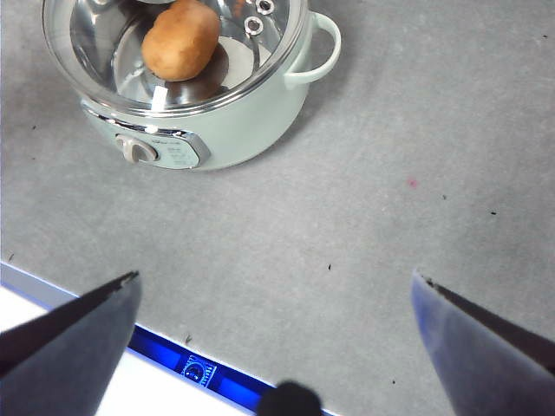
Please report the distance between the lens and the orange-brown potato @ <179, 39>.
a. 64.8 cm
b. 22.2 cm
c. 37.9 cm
c
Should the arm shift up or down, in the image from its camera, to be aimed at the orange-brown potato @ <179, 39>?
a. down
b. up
b
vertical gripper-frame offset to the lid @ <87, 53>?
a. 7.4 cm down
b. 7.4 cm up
b
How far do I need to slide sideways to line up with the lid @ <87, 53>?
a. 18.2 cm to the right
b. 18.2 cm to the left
b
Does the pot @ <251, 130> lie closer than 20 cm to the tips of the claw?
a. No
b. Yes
a
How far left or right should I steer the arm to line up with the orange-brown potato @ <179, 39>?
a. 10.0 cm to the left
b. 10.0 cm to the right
a
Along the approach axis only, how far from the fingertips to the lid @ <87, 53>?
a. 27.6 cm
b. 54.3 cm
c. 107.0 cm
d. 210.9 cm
a
